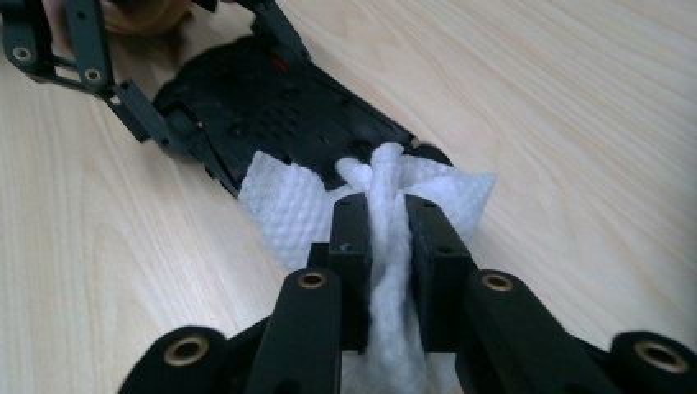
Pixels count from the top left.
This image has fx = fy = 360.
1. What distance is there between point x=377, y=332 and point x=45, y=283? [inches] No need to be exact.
6 in
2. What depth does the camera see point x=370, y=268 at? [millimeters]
Its depth is about 81 mm.
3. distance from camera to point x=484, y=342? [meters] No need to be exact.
Point x=484, y=342 sits about 0.06 m away.
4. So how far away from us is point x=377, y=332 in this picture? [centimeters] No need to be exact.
Roughly 8 cm.
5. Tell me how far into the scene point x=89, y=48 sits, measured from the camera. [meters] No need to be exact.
Approximately 0.14 m.
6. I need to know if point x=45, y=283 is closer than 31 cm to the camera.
yes
